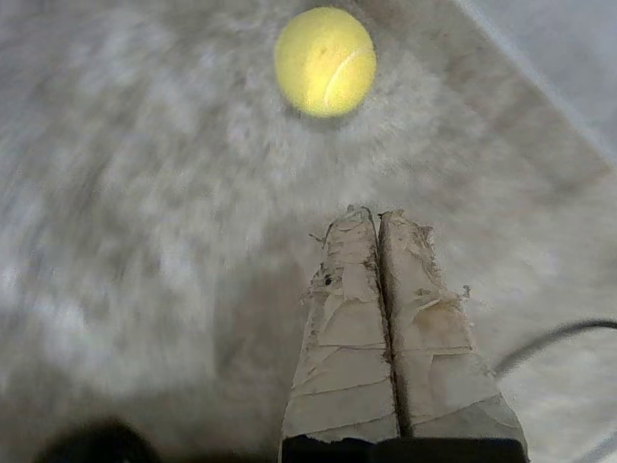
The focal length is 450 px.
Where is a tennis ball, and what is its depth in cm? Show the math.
Location: (324, 60)
Endpoints: (274, 65), (377, 59)
Apparent size = √((377 - 274)² + (65 - 59)²) = 103 px
True size ≈ 6.4 cm
Distance = focal length × true size / apparent size = 450 × 6.4 / 103 = 28.0 cm
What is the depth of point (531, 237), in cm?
39.8
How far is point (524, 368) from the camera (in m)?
0.482
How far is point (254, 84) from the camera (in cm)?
32.6
